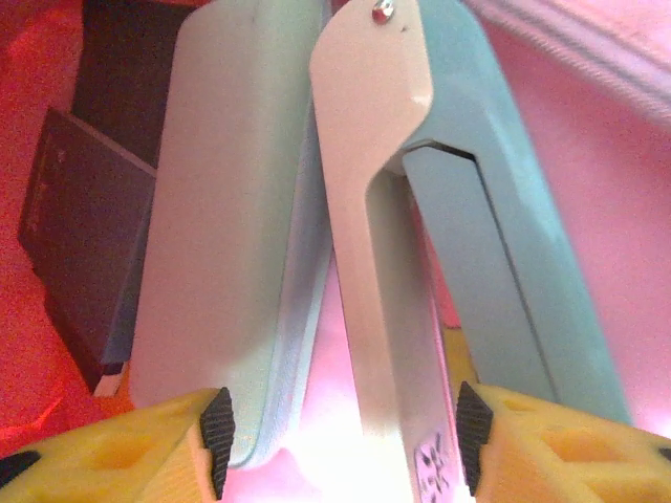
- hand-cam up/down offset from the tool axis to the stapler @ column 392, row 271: 17 millimetres up.
